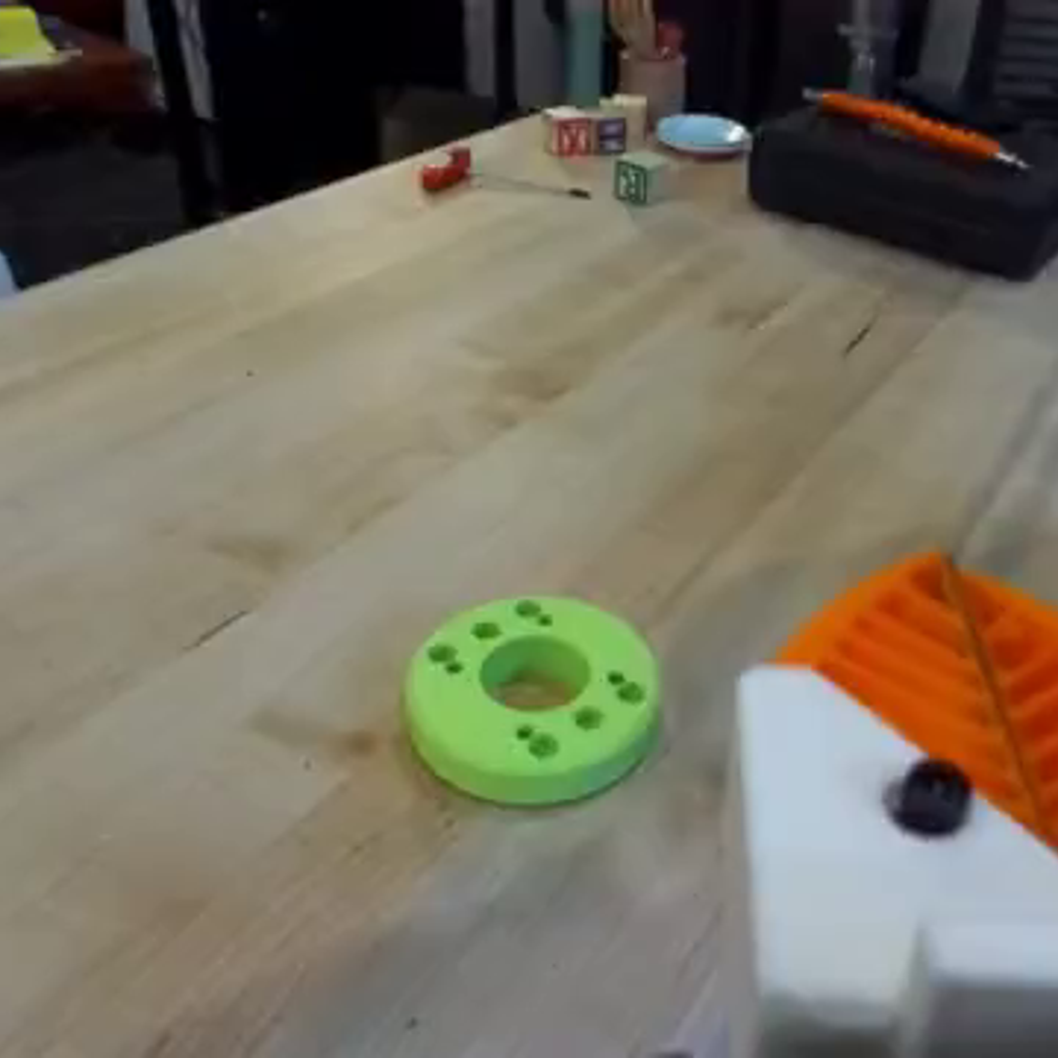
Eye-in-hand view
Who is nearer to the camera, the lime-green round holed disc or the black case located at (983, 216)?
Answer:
It's the lime-green round holed disc.
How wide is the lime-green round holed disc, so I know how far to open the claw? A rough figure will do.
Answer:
Just about 9 cm.
